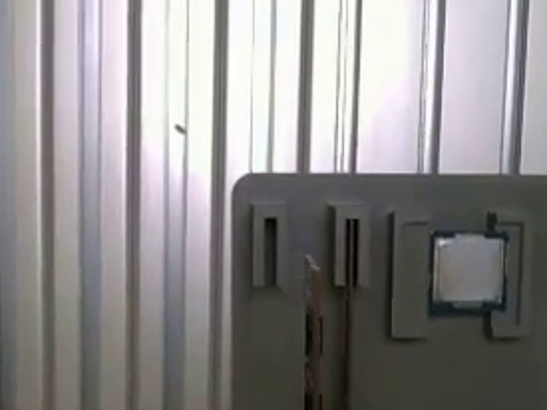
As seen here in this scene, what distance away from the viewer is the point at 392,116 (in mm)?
375

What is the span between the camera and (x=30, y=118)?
14.37 inches

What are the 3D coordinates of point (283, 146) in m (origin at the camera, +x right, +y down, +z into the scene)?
(0.004, -0.027, 0.372)

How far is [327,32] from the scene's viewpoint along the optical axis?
37.3 cm

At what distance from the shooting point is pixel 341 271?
1.142 ft

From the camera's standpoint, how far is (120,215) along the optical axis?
36.9 cm

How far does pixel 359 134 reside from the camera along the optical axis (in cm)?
37.4

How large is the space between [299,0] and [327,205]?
0.312ft

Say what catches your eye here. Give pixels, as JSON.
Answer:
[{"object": "ram", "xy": [317, 367]}]

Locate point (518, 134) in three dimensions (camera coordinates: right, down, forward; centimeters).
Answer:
(11.6, -3.3, 37.9)

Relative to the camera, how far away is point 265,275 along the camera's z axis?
0.36 m

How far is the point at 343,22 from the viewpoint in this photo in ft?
1.23

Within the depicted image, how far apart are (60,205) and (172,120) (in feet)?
0.21

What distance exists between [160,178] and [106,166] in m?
0.03

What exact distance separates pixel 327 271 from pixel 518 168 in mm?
105
